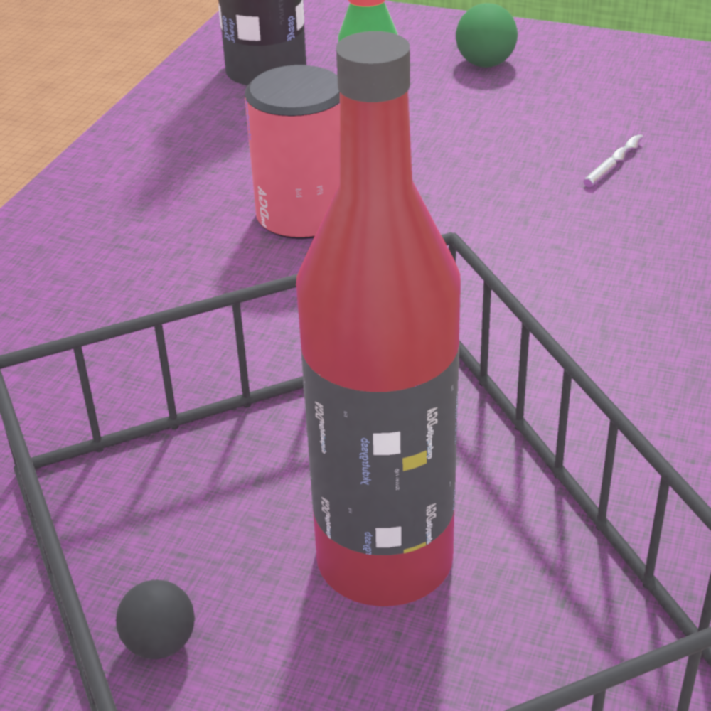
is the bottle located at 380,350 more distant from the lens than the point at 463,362 No
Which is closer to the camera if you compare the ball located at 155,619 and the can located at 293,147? The ball
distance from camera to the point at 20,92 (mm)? About 2786 millimeters
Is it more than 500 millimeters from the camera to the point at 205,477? Yes
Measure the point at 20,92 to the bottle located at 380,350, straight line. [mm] About 2425 millimeters
